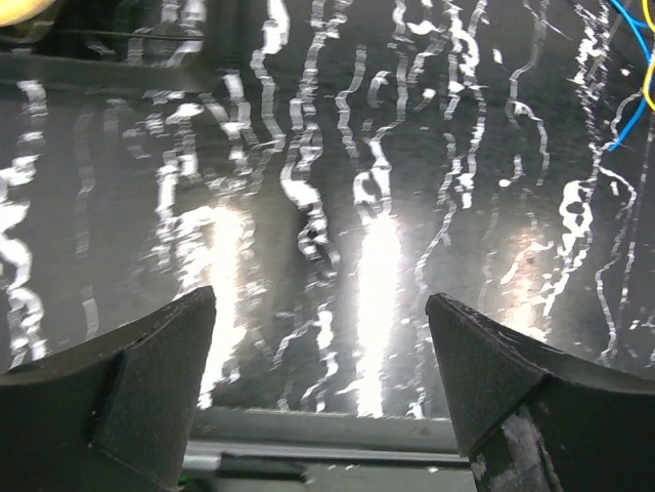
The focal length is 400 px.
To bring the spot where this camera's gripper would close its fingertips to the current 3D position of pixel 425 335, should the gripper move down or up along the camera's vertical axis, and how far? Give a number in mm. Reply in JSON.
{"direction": "down", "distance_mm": 49}

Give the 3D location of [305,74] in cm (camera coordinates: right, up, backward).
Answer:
(-1.7, 13.0, -29.4)

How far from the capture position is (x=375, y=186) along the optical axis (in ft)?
1.000

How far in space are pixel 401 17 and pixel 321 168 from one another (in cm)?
12.6

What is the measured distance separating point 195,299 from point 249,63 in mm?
226

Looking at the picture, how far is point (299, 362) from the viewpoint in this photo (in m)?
0.316

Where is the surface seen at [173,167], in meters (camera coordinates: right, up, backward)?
(-0.116, 0.061, -0.296)

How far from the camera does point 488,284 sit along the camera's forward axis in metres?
0.317

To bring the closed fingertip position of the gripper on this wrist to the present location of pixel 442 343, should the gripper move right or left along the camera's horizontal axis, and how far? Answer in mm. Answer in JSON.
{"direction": "right", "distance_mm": 41}

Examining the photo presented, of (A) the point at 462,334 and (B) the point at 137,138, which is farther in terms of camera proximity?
(B) the point at 137,138

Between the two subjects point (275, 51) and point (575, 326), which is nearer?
point (275, 51)

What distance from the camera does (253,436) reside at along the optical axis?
33.2 centimetres

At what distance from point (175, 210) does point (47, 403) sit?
259 mm

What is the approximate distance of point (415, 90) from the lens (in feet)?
0.981

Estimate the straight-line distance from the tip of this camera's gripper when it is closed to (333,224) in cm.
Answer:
16.2

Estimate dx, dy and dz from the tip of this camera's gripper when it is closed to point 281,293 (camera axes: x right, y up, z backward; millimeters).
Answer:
(-34, -15, -160)

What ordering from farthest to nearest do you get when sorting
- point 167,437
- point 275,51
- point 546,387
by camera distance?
point 275,51 → point 167,437 → point 546,387

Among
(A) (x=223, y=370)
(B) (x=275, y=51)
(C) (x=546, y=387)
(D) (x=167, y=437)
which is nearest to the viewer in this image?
(C) (x=546, y=387)

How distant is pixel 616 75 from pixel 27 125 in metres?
0.445

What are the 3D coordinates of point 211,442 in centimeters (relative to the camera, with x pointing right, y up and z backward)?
(-9.8, -16.1, -33.1)

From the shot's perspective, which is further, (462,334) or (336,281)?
(336,281)

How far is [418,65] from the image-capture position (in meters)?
0.297

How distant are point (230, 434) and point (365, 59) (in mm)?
317

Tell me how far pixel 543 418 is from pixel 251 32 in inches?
11.91

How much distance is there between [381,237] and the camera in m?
0.309

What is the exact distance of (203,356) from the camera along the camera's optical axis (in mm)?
133

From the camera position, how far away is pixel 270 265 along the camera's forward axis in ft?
1.007
